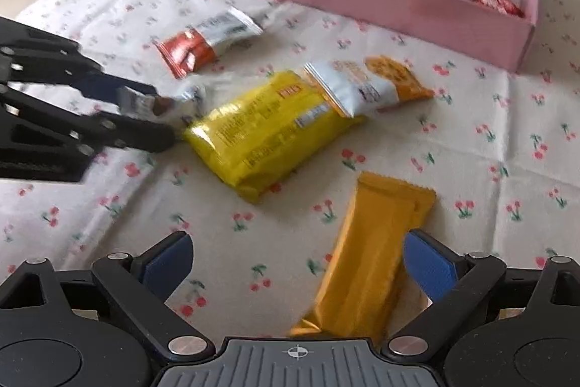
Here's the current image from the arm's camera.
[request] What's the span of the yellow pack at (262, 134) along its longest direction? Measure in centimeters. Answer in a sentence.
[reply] Based on the photo, the length of the yellow pack at (262, 134) is estimated at 8 cm.
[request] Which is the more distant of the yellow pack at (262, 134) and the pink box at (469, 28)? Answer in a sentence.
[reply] In terms of distance to the camera, between the yellow pack at (262, 134) and the pink box at (469, 28) the larger belongs to the pink box.
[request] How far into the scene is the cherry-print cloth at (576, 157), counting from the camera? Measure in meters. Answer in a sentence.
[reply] Measured from the camera, the cherry-print cloth at (576, 157) is 0.19 m away.
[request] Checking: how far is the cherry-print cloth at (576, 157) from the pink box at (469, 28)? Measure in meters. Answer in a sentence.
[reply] The Euclidean distance from the cherry-print cloth at (576, 157) to the pink box at (469, 28) measures 0.12 m.
